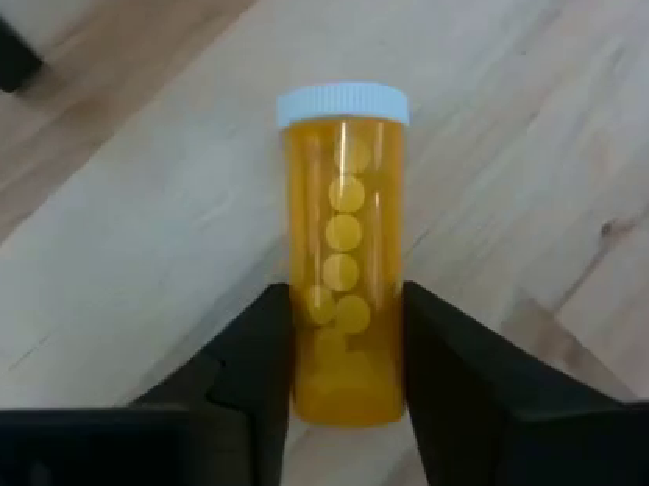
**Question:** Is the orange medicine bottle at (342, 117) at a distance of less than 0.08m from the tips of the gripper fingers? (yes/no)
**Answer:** Yes

